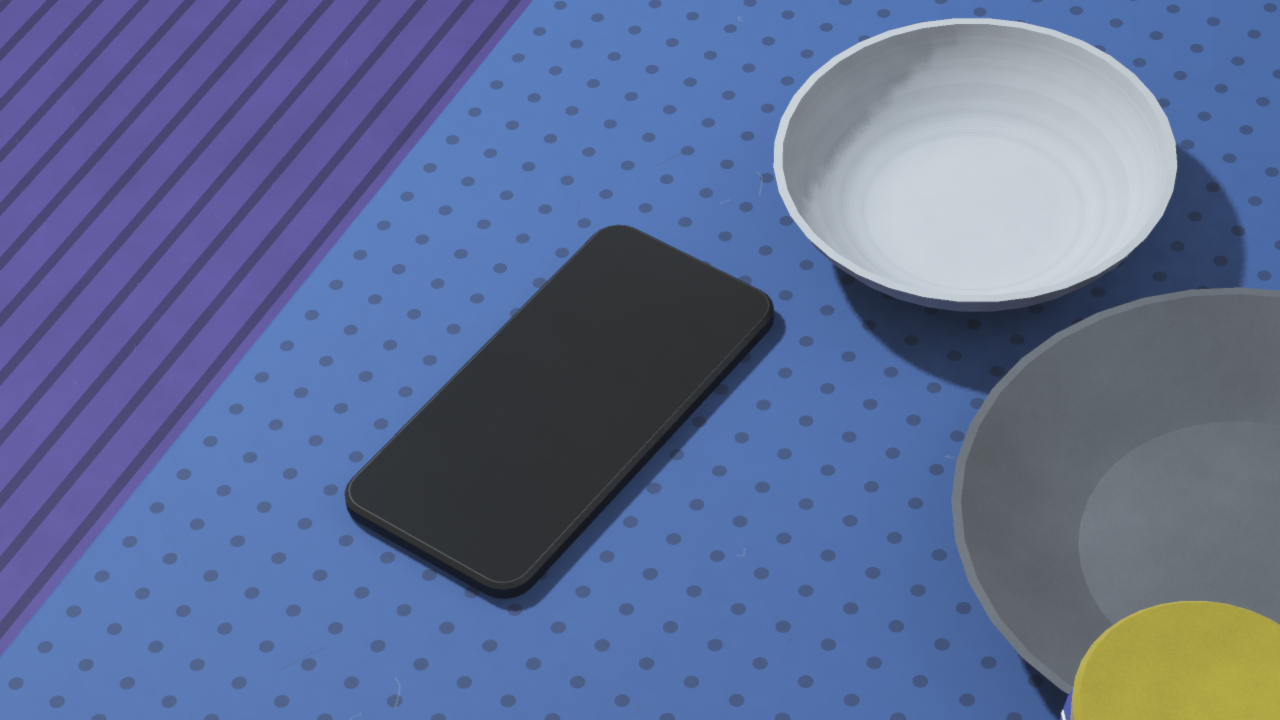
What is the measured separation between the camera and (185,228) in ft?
6.70

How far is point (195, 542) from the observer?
1.08m

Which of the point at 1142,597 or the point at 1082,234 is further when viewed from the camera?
the point at 1082,234

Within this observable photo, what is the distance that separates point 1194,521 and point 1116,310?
0.259 ft

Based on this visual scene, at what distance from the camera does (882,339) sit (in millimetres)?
1126

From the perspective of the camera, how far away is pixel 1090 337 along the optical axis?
1.09 m

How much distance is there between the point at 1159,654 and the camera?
2.941 ft

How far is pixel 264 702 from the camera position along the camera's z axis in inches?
40.88

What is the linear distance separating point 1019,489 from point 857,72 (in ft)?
0.62

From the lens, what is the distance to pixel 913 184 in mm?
1169

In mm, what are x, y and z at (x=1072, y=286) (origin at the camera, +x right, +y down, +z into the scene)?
(143, -24, 1097)

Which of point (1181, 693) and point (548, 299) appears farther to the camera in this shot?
point (548, 299)

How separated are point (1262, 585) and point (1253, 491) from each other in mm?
38

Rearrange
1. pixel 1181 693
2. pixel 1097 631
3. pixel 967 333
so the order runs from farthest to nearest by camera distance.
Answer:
pixel 967 333 → pixel 1097 631 → pixel 1181 693

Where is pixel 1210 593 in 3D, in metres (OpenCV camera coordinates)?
(0.179, 0.073, 1.042)

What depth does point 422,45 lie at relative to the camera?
214.1 cm

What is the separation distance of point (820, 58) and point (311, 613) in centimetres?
30.3
